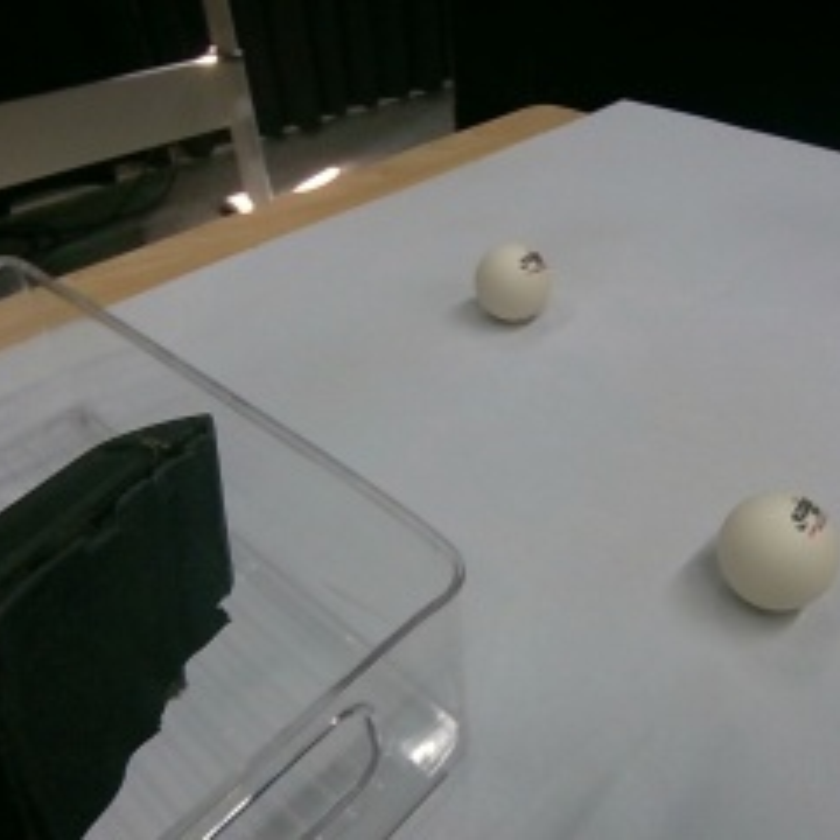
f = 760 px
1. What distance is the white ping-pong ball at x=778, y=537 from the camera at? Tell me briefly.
24.4 centimeters.
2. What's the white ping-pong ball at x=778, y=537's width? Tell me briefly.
About 3.7 centimeters across.
